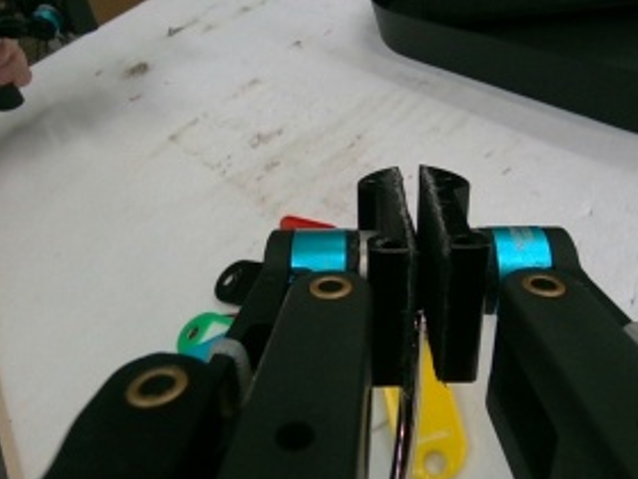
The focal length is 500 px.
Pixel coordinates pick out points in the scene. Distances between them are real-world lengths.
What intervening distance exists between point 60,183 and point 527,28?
31.8 cm

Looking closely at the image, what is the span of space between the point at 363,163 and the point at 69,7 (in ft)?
0.71

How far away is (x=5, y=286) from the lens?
0.29 m

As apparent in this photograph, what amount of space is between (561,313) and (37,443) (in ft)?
0.69

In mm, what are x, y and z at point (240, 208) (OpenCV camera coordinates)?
(-40, -16, 262)

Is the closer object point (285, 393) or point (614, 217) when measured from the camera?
point (285, 393)

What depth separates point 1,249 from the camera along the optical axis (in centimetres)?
31.6

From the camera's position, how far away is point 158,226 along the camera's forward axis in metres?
0.28

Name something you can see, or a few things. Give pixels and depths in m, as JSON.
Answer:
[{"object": "yellow tag", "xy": [429, 427], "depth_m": 0.146}]

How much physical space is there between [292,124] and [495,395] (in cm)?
24.5

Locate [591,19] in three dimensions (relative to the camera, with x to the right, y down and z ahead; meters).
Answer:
(0.158, -0.128, 0.271)

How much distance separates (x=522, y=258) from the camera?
0.09 meters

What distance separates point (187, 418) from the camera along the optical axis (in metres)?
0.06

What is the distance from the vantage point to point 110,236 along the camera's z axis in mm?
286

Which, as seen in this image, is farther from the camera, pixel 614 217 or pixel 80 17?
pixel 80 17

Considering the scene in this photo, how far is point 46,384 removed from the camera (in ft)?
0.74

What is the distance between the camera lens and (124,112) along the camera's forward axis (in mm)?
393
